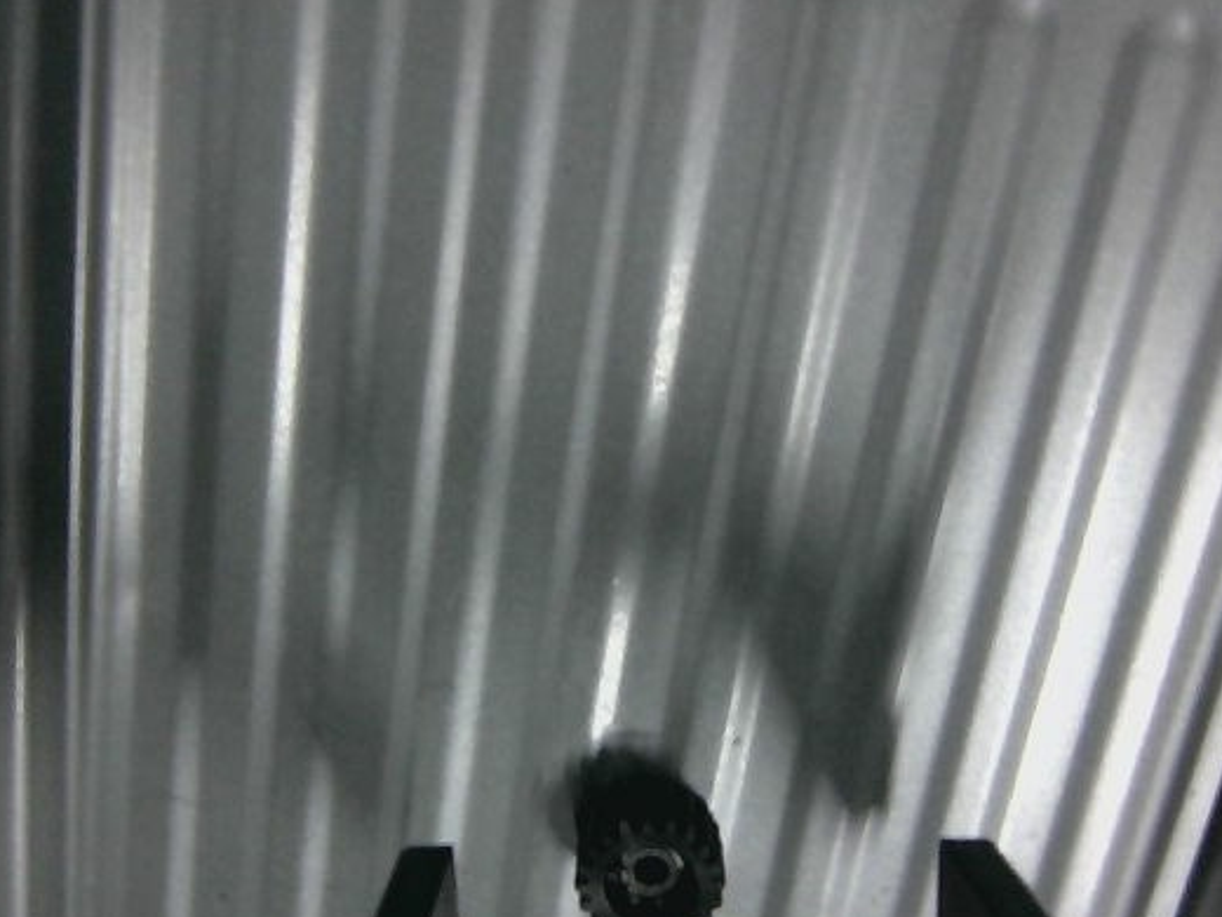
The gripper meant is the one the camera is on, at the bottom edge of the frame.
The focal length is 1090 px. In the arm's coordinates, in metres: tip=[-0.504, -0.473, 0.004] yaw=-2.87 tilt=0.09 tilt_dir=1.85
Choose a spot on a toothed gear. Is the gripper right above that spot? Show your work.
Toothed gear: at (647, 833)
Where the gripper would land: (693, 892)
Error right in the picture: about -0.007 m
Error up in the picture: about 0.010 m
Picture right, in the arm's axes = (cos(yaw), sin(yaw)) = (cos(-2.87), sin(-2.87)) = (-0.963, -0.268)
Picture up, in the arm's axes = (-sin(yaw), cos(yaw)) = (0.268, -0.963)
Move = error right * picture right + error up * picture up = -0.007 * (-0.963, -0.268) + 0.010 * (0.268, -0.963) = (0.009, -0.008) m
Target = tip + move = (-0.504, -0.473) + (0.009, -0.008) = (-0.495, -0.481) m
Length of the move = sqrt(0.009^2 + (-0.008)^2) = 0.012 m
Lined up (within 0.02 m)? 0.012 < 0.02, so yes
